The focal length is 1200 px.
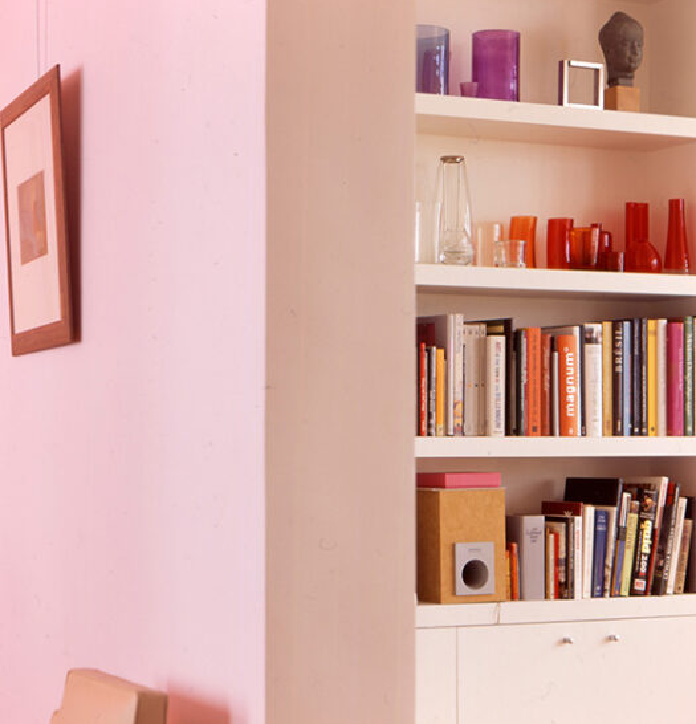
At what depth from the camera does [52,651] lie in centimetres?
281

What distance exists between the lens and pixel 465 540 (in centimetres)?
342

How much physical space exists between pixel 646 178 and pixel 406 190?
222cm

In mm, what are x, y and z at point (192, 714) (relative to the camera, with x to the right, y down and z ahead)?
(-264, 599, 2041)

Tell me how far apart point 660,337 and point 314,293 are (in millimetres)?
2121

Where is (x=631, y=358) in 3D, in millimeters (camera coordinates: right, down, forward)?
(865, -10, 3677)

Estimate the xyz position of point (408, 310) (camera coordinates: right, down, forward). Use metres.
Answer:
(0.10, -0.08, 1.89)

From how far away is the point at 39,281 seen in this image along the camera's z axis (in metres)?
2.83

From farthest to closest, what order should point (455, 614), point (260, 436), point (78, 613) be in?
point (455, 614)
point (78, 613)
point (260, 436)

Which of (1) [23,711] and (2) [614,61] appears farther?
(2) [614,61]

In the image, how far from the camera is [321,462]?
5.95ft

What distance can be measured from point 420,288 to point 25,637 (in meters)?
1.45

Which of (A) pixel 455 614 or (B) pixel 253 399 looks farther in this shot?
(A) pixel 455 614

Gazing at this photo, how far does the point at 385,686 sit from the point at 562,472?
205 cm

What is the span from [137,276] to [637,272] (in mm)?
1904

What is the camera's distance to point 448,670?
336 cm

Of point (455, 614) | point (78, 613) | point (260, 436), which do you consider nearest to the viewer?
point (260, 436)

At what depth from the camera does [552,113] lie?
355 centimetres

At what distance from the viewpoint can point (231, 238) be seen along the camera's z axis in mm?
1904

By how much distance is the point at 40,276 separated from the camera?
2814mm

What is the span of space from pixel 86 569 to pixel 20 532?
512 mm

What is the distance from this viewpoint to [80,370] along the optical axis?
2.64 m
